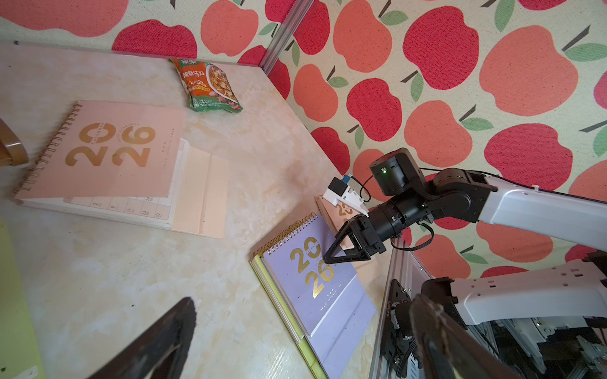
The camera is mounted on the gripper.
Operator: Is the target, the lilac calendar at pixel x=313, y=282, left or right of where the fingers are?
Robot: From what I can see, right.
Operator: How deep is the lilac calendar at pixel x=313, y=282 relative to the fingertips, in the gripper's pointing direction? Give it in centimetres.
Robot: Still 19.1 cm.
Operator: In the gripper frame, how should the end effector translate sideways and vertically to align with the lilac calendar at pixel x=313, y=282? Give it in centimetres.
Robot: The gripper should go 2.3 cm to the right and 21.3 cm down.
